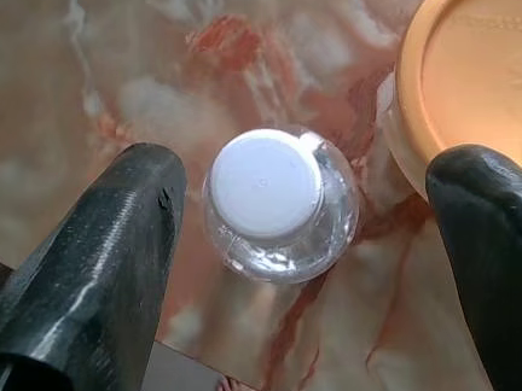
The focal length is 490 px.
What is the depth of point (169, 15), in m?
0.276
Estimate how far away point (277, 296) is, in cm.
23.4
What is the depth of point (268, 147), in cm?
11.8
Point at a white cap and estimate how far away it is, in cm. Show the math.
Location: (266, 178)
Opposite edges: (210, 184), (322, 184)
Size in pixels = 322 - 210 = 112 px
True size: about 2.7 cm
Depth = focal length * true size / size in pixels = 490 * 2.7 / 112 = 11.8 cm
